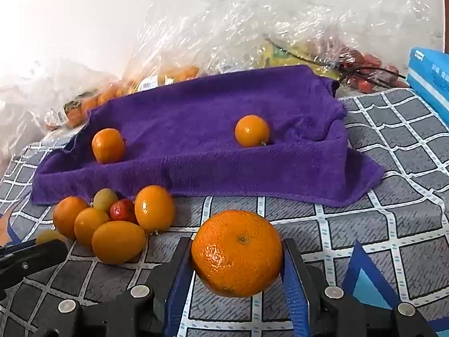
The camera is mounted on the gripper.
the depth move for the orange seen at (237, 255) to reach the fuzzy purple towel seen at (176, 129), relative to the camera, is farther
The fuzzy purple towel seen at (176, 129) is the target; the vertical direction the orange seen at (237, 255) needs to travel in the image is up.
